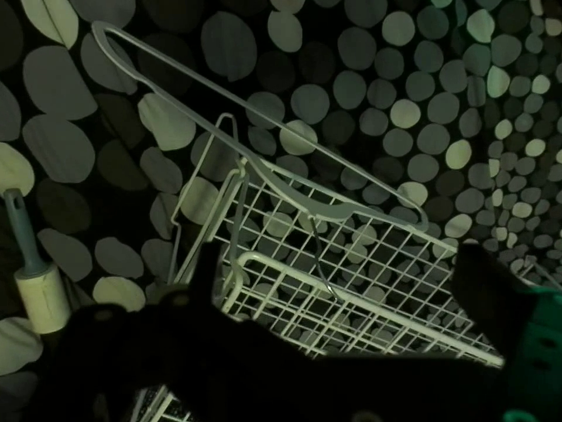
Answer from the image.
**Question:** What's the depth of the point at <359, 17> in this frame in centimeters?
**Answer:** 56.5

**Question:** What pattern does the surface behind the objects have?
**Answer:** It is covered in pale and grey rounded spots on a dark background.

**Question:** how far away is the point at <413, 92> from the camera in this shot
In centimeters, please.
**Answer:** 59.6

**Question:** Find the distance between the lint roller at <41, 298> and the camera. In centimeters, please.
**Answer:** 61.9

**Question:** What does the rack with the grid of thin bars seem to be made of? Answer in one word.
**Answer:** Metal

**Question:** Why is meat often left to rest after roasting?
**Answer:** Resting helps the meat hold on to its juices when it is cut.

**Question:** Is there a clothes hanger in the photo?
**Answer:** Yes, there is.

